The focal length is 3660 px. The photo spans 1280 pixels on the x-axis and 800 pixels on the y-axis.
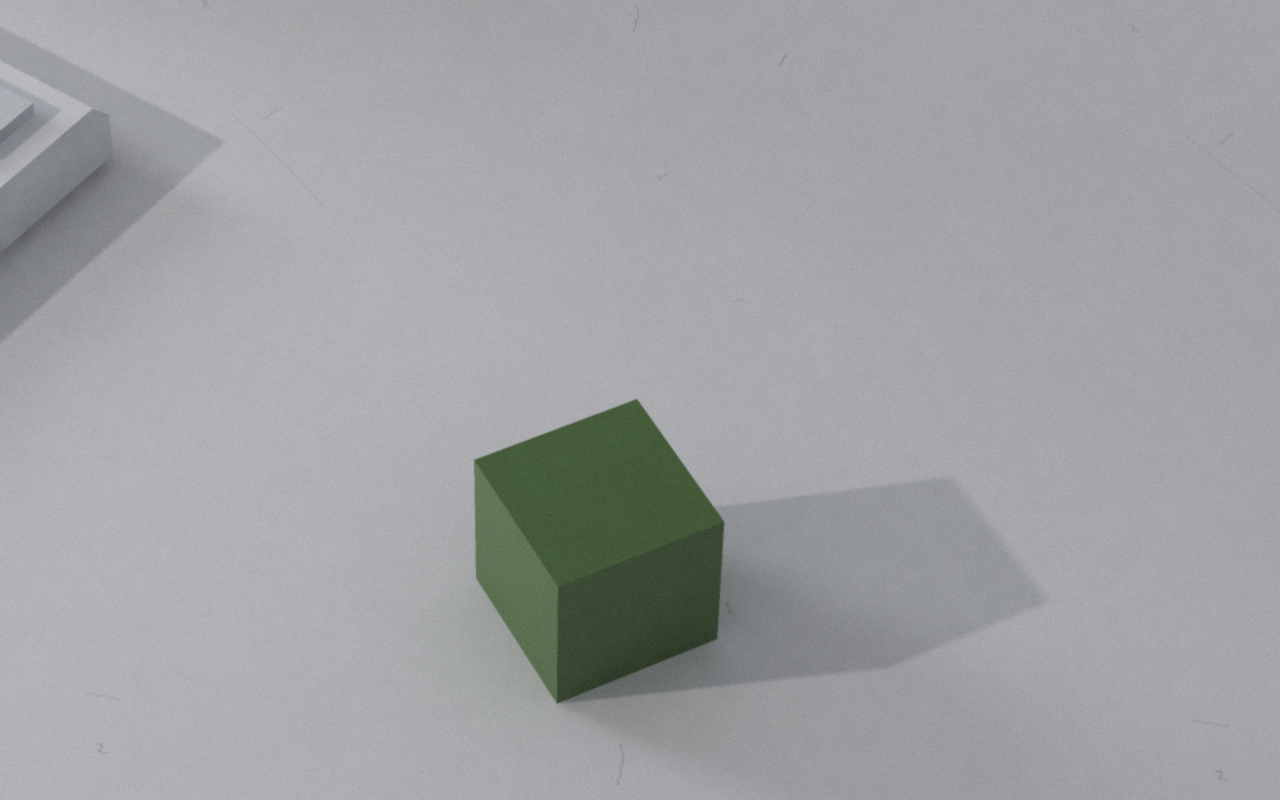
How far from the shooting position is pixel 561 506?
589 millimetres

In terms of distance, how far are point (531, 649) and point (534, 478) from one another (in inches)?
1.17

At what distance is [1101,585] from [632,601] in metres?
0.084

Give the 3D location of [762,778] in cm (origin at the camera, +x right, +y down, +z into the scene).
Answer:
(2.0, 6.1, 59.0)

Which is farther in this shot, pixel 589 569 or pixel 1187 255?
pixel 1187 255

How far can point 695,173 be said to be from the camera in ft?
2.248

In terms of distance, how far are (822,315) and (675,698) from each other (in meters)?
0.092

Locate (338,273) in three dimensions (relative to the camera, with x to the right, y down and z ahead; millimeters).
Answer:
(-55, -23, 665)

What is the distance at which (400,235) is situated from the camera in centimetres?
67.2

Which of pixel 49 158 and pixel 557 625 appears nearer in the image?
pixel 557 625

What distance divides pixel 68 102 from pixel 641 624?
0.160 m

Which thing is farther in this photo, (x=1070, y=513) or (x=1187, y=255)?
(x=1187, y=255)

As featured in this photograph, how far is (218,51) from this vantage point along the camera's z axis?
70.5cm

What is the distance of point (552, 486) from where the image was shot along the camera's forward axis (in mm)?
592

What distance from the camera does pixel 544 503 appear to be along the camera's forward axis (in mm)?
589

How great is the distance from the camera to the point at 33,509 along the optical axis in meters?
0.625

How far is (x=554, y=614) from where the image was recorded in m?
0.584
